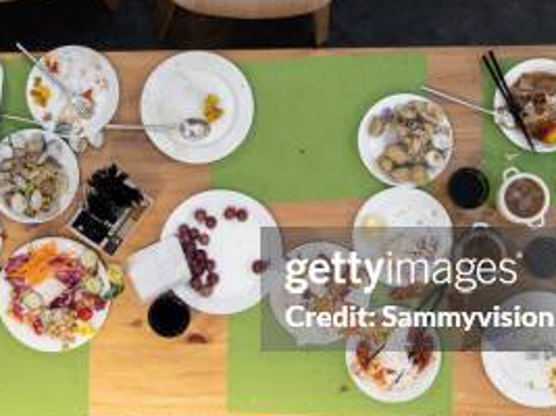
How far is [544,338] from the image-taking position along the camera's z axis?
219 centimetres

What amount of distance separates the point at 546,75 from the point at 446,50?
0.24m

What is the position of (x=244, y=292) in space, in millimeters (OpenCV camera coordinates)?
(-78, 190, 2090)

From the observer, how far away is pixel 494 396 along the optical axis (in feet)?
7.13

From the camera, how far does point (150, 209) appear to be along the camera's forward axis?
82.2 inches

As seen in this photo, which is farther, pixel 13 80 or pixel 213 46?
pixel 213 46

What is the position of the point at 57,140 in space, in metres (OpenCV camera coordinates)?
(-0.51, -0.16, 2.08)

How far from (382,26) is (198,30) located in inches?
25.5

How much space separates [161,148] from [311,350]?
568 mm

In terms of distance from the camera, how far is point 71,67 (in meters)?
2.09

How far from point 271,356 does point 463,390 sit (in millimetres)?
437

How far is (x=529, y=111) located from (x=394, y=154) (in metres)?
0.33

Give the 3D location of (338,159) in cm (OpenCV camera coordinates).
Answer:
(14, -12, 216)

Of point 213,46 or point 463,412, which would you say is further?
point 213,46

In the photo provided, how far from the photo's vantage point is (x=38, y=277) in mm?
2036

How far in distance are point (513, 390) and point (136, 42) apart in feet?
5.58

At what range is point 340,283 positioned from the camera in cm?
214

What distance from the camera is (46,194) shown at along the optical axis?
2.06 m

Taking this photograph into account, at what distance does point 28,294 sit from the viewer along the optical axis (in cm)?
203

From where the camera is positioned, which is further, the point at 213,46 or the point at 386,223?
the point at 213,46

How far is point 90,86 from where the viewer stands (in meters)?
2.09
